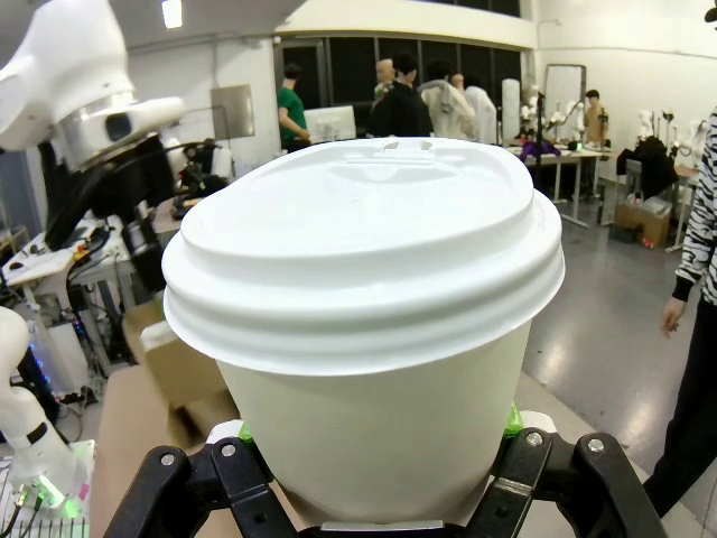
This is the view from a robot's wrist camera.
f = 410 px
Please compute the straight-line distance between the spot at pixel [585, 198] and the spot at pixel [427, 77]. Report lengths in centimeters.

I get 303.1 cm.

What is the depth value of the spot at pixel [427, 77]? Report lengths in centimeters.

The spot at pixel [427, 77] sits about 332.7 cm away.

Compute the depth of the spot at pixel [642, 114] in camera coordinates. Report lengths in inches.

Maybe 151.4 in.

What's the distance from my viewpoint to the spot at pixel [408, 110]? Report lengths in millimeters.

Looks like 2884 mm.

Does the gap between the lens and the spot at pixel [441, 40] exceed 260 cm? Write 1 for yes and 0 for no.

1

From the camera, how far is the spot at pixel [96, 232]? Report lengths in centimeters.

Roughly 226.7 cm from the viewpoint.

